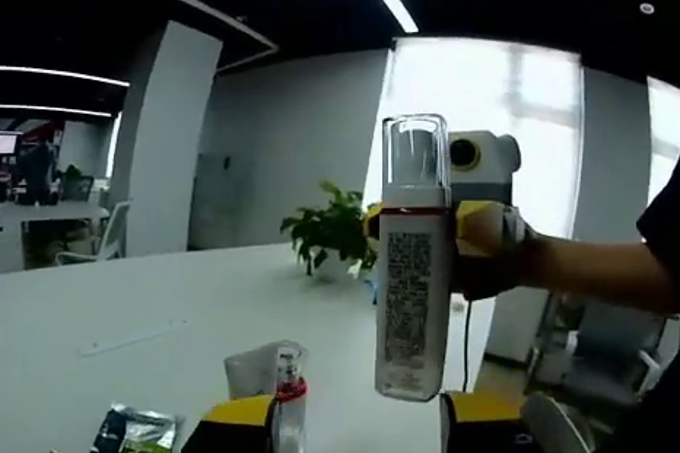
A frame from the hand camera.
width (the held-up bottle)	3 cm
